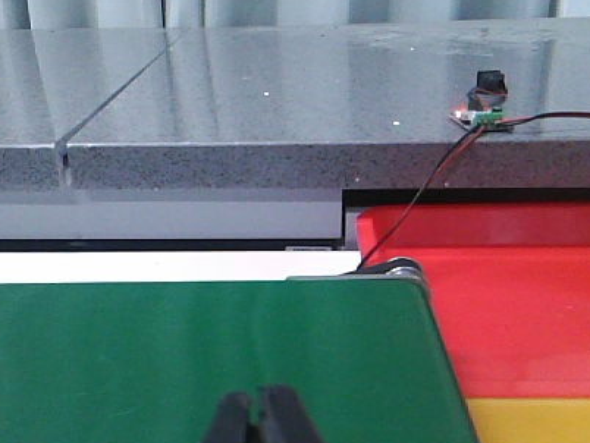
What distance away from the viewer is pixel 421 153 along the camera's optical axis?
0.558m

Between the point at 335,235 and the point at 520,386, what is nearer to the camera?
the point at 520,386

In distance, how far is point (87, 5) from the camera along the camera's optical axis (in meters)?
1.201

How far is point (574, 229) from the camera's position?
23.10 inches

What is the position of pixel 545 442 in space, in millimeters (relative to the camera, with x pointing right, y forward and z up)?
(125, 370, -111)

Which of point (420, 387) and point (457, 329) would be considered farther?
point (457, 329)

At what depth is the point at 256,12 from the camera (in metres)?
1.206

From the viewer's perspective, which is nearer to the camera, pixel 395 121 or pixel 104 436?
pixel 104 436

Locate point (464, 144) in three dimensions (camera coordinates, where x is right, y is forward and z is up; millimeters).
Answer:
(126, 552, 57)

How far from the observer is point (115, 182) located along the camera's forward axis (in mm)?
572

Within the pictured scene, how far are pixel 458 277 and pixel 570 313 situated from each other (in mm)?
82

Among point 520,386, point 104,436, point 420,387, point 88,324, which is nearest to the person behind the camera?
point 104,436

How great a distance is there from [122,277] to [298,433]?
488 mm

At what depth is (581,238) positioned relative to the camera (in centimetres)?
58.9

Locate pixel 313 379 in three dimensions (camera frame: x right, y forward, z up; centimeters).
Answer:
(0.8, 32.4, -7.1)

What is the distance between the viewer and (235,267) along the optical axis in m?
0.577

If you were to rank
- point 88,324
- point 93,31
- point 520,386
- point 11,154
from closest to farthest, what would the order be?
point 88,324 → point 520,386 → point 11,154 → point 93,31

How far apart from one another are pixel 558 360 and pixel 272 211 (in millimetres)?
252

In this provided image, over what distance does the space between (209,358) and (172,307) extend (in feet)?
0.173

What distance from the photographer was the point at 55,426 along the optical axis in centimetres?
29.5

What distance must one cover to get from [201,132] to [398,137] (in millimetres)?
158

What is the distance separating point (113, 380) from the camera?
1.063ft

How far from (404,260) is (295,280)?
67 millimetres
